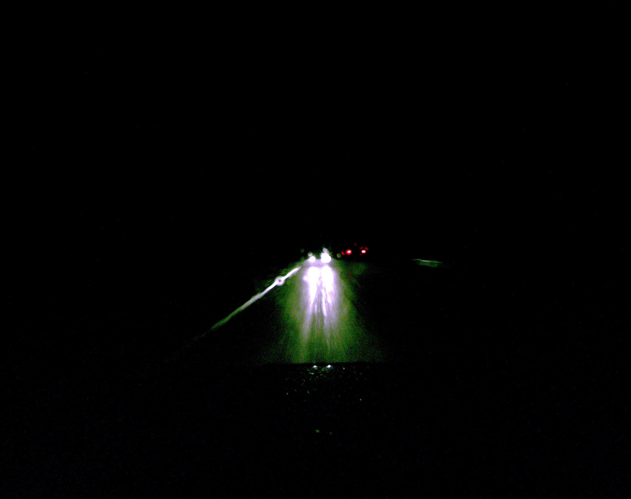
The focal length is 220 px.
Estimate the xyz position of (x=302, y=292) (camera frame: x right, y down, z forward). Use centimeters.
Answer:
(-57, 165, 908)

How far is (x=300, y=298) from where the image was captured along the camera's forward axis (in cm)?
786

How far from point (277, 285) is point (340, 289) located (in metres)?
3.39

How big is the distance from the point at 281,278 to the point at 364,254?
11964 mm

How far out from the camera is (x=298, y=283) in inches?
446

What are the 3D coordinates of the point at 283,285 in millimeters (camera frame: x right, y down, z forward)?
(-1642, 1662, 10991)

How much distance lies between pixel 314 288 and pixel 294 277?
4886 millimetres

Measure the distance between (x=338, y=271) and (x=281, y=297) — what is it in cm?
905

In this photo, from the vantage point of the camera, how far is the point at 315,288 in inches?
388

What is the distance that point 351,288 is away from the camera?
30.4ft

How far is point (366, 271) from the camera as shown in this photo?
15906 mm

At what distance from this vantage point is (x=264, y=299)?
799 cm

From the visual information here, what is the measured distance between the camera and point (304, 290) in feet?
31.0

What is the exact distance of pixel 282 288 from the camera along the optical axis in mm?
10148

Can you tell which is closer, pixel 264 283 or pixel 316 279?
pixel 264 283

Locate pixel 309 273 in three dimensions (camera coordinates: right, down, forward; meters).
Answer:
(-0.58, 1.60, 17.01)

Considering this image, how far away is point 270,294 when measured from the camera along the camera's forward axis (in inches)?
351

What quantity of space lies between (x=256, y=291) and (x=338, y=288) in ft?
11.0

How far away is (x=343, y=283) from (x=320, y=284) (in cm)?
110
